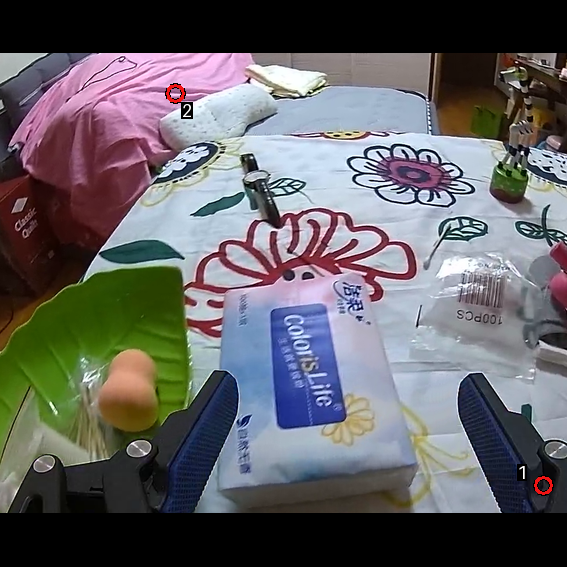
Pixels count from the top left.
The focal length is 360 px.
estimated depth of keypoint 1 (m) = 0.055
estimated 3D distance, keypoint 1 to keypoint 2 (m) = 1.768
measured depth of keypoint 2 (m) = 1.451
